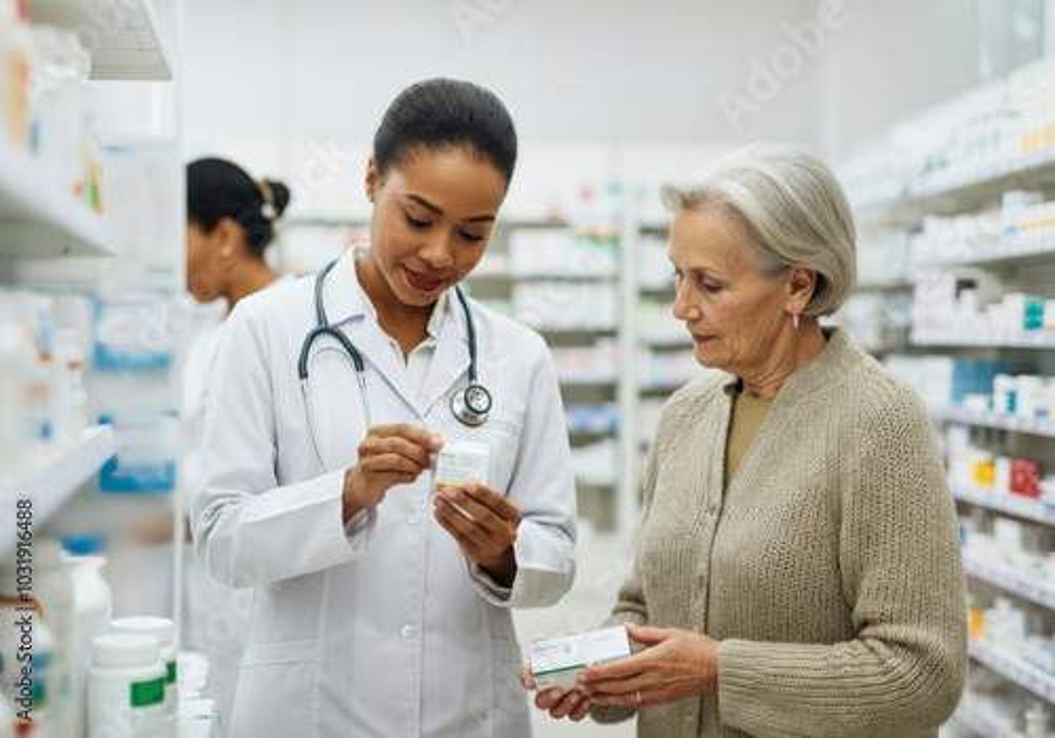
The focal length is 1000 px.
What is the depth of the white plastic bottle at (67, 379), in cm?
141.6
